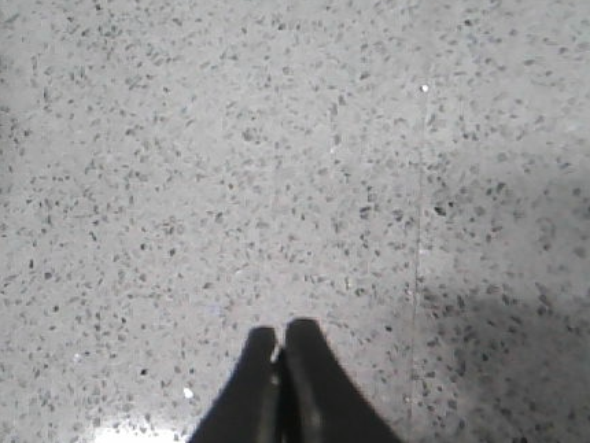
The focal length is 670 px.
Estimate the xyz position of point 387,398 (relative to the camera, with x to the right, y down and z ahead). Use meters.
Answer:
(0.026, 0.049, 0.192)

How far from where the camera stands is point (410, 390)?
19.1cm

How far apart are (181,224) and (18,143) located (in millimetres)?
71

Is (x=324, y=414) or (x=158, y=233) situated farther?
(x=158, y=233)

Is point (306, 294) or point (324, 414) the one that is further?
point (306, 294)

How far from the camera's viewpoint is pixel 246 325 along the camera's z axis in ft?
0.673

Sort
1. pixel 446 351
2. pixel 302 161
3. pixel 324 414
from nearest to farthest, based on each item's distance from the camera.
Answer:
pixel 324 414 → pixel 446 351 → pixel 302 161

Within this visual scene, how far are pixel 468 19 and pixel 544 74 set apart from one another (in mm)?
29

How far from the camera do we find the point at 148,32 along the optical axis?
0.234 metres

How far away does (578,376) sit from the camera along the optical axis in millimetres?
183

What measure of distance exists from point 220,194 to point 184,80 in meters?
0.043

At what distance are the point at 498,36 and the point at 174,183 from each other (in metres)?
0.111

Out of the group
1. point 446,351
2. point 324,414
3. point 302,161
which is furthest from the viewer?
point 302,161

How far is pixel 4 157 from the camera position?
23.6cm

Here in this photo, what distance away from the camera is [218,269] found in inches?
8.30

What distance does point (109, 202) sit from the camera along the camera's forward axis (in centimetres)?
22.4

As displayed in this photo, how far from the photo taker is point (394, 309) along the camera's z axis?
197mm

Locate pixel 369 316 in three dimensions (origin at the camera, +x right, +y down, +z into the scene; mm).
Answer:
(22, 27, 198)

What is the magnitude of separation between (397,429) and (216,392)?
5.3 cm

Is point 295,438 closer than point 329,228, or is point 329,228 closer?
point 295,438

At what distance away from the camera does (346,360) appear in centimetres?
19.7

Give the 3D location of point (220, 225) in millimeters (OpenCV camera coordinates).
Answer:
(-24, 1, 213)

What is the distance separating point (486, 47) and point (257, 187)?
0.271 ft
